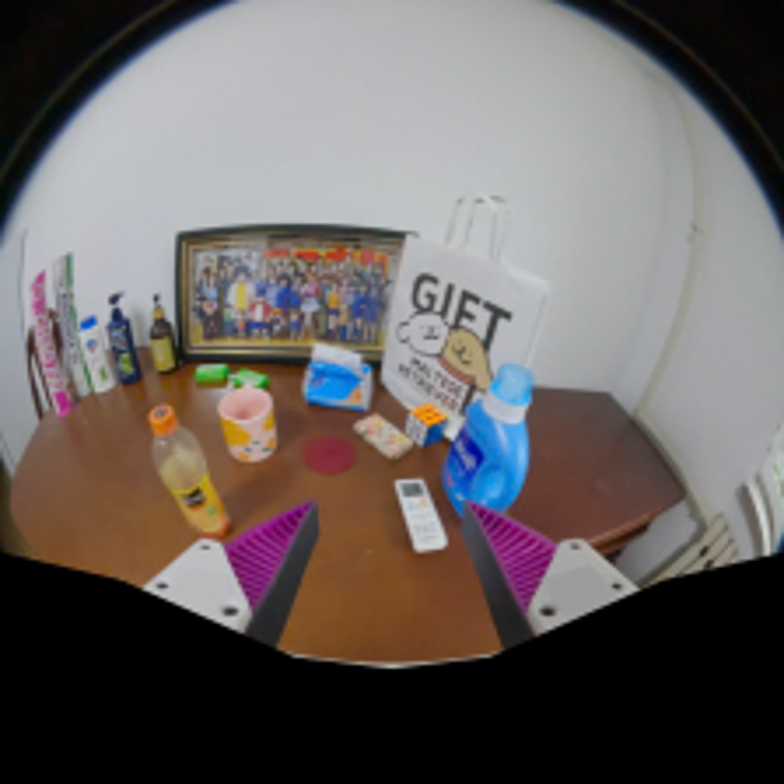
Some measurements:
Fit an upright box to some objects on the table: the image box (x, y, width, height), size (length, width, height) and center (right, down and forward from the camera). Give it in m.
1. orange drink bottle: [147, 406, 84, 133]; [0.075, 0.048, 0.198]; [-0.251, 0.118, 0.306] m
2. yellow and white cup: [217, 385, 59, 77]; [0.102, 0.097, 0.094]; [-0.252, 0.059, 0.487] m

